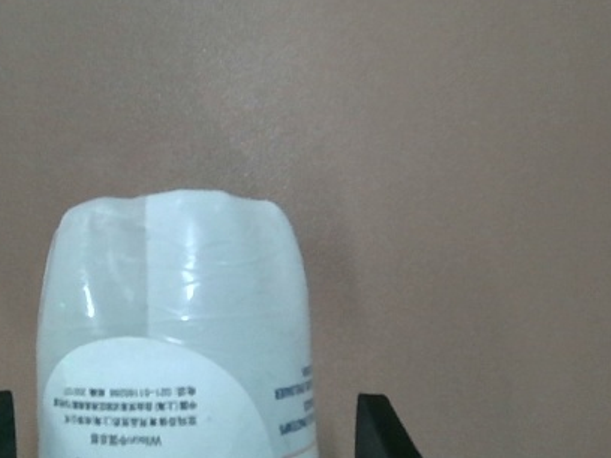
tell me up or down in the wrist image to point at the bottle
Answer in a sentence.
Head up to aim at the bottle.
